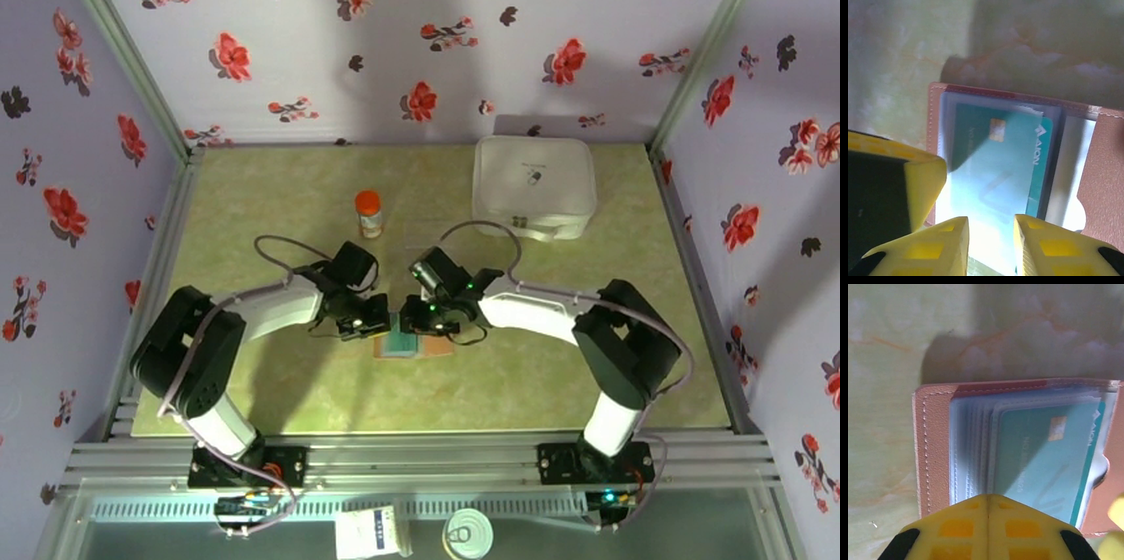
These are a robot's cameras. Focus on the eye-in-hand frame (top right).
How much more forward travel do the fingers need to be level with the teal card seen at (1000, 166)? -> 3.0 centimeters.
